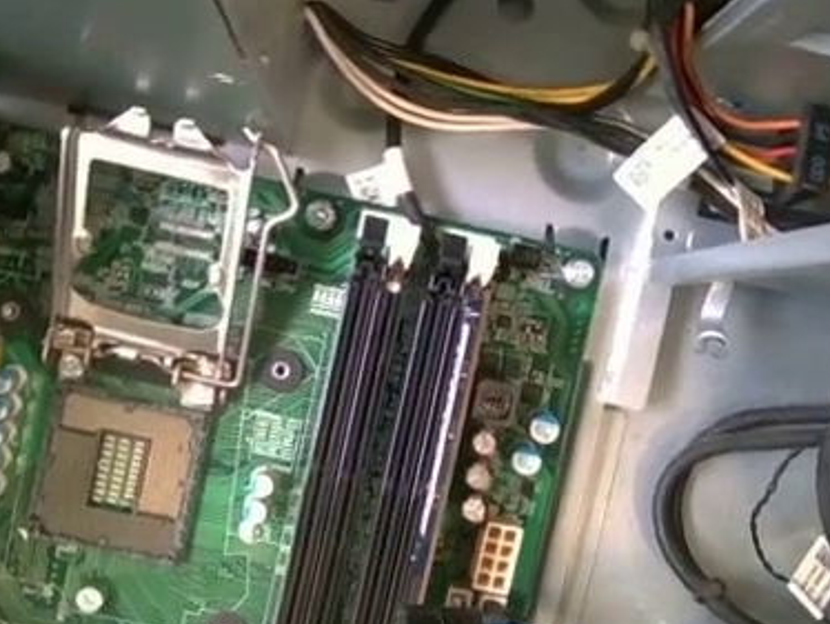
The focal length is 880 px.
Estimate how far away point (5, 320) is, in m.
0.235
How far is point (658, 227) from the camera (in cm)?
24.6
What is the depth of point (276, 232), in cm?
23.4
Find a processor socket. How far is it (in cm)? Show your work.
Position in the image: (125, 463)
Edge pixels: (44, 459), (195, 489)
Apparent size = sqrt((195 - 44)^2 + (489 - 459)^2) = 154 px
Physical size: about 4.1 cm
Depth = focal length * physical size / apparent size = 880 * 4.1 / 154 = 23.4 cm
